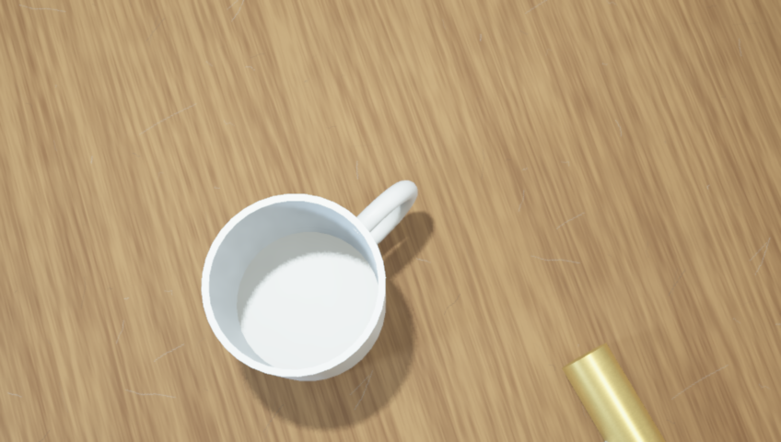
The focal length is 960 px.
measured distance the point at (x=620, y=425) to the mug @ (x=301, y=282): 18.1 centimeters
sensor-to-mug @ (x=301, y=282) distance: 51.8 centimeters
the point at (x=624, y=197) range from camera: 53.1 centimeters
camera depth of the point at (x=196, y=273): 52.3 centimeters
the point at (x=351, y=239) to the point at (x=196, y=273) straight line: 9.0 centimeters
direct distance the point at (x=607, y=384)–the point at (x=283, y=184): 20.3 centimeters
